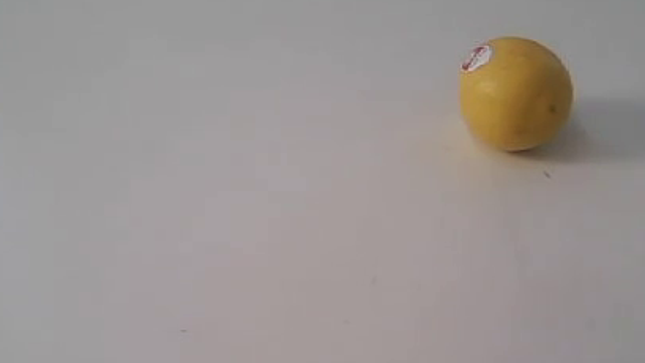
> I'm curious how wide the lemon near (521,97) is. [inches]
2.2 in
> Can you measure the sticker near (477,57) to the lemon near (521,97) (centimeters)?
3.5 cm
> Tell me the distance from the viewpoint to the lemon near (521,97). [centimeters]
38.2 cm
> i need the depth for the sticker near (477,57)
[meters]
0.399 m
